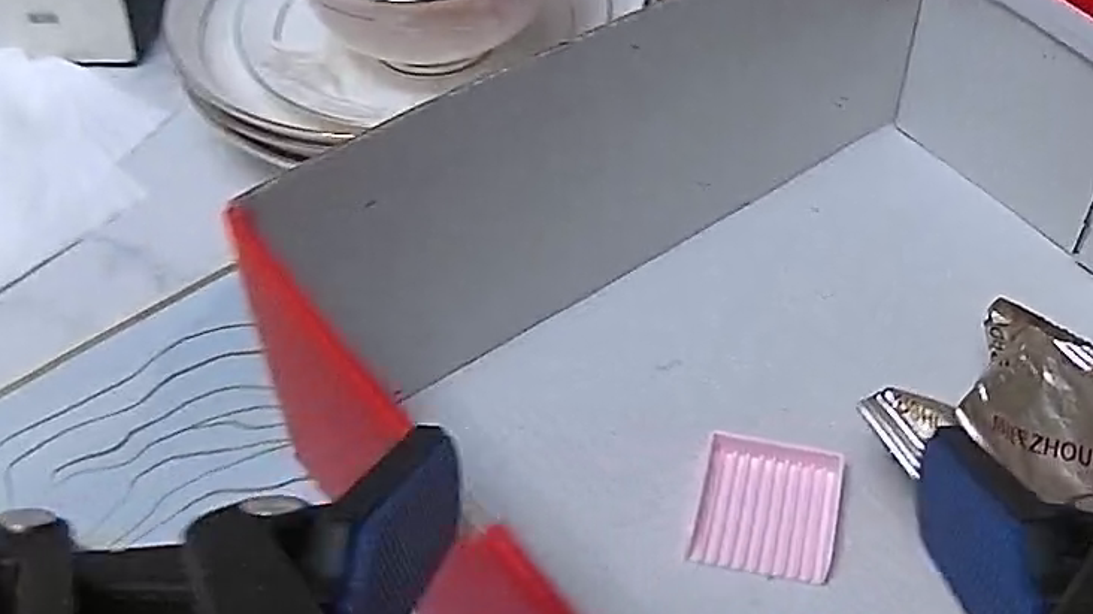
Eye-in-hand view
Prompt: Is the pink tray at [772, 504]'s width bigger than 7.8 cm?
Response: No.

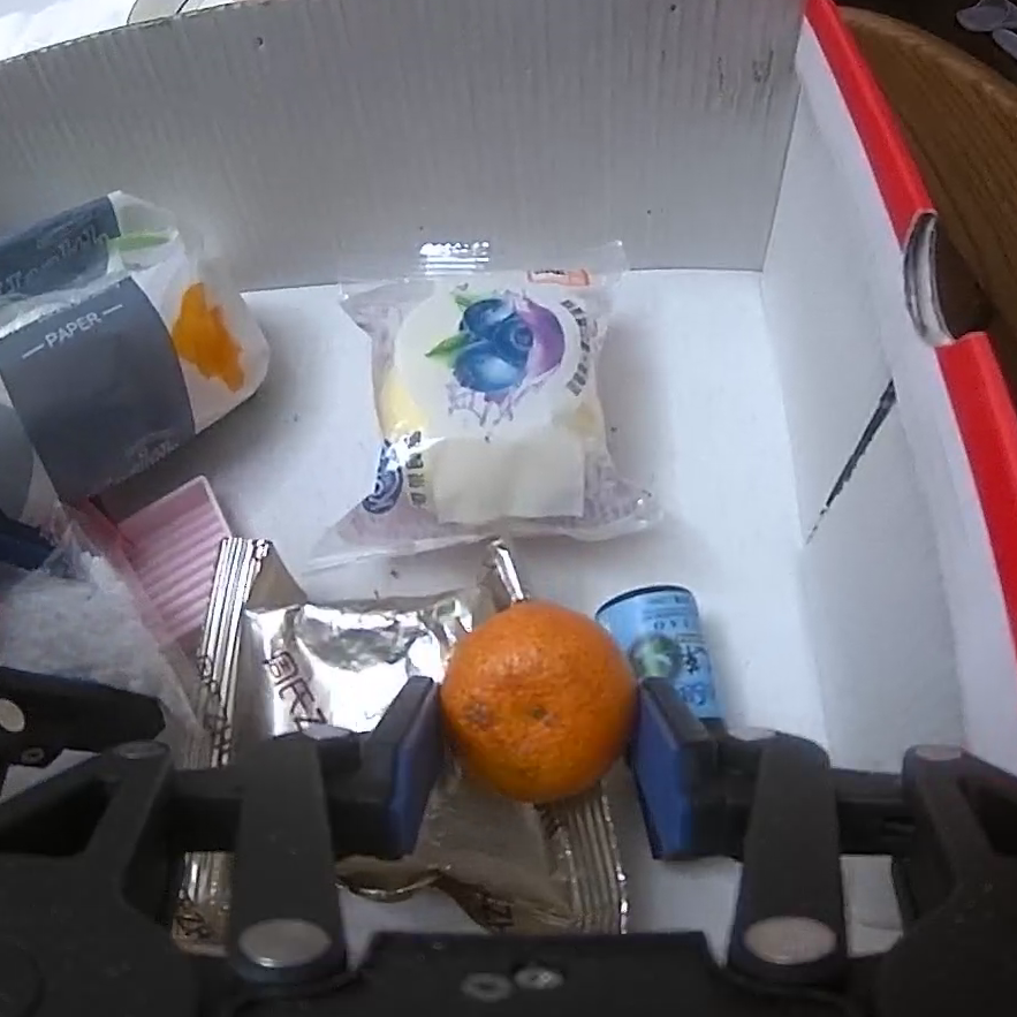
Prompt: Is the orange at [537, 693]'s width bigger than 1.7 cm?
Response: Yes.

